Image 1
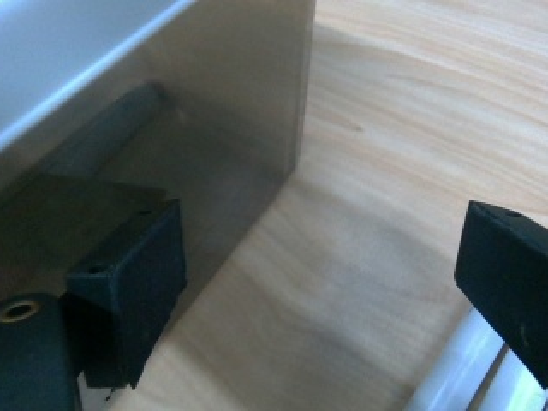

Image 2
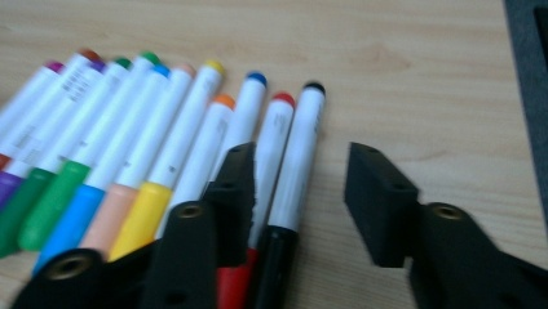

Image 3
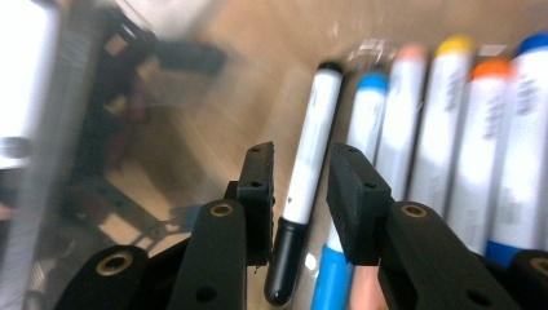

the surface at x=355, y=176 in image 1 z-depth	181 mm
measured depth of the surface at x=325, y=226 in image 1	168 mm
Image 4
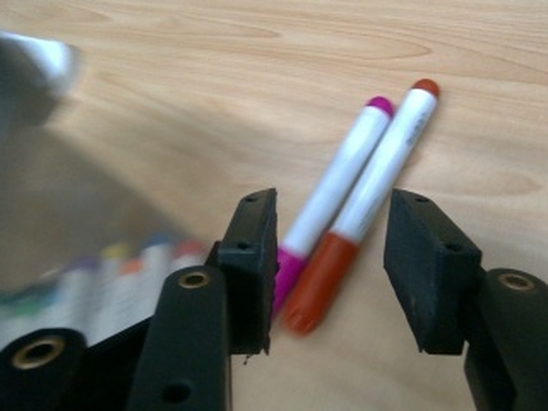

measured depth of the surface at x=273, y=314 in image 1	150 mm
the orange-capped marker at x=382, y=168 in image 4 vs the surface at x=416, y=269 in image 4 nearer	the surface at x=416, y=269 in image 4
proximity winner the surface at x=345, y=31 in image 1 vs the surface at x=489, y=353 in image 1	the surface at x=489, y=353 in image 1
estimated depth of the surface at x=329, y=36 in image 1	242 mm
